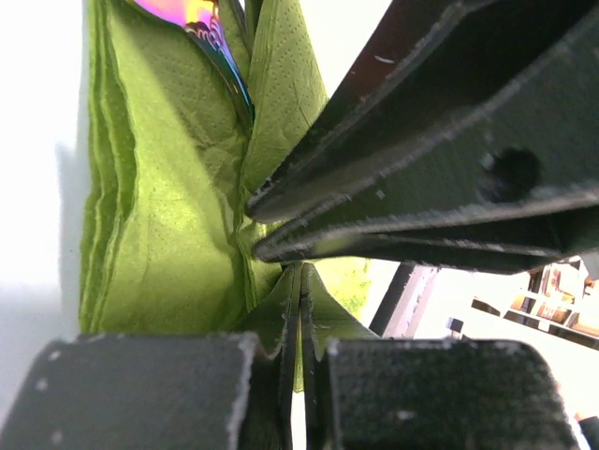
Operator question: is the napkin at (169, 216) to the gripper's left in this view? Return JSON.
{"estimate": true}
